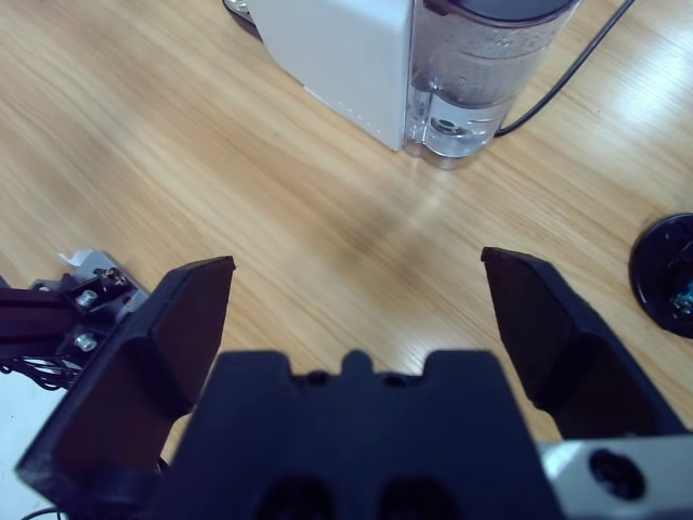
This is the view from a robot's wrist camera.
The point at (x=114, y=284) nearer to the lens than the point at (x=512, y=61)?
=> nope
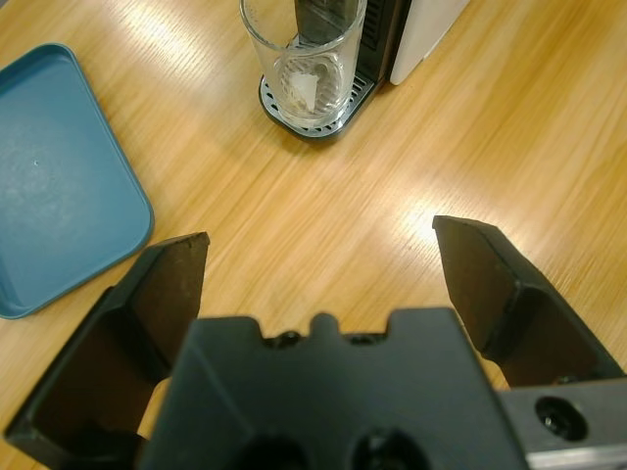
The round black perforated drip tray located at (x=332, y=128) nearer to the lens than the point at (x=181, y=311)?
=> nope
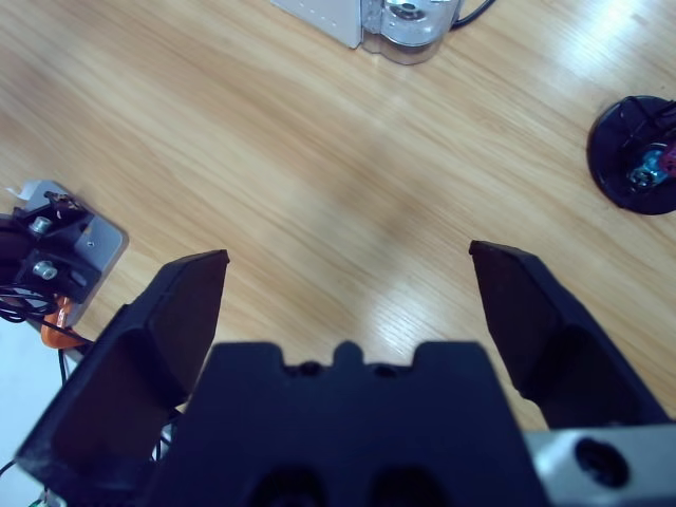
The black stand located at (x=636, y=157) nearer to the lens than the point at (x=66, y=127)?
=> yep
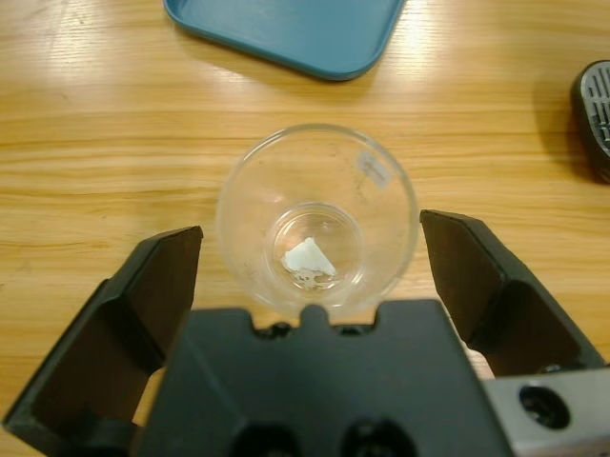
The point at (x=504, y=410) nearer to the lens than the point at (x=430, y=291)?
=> yep
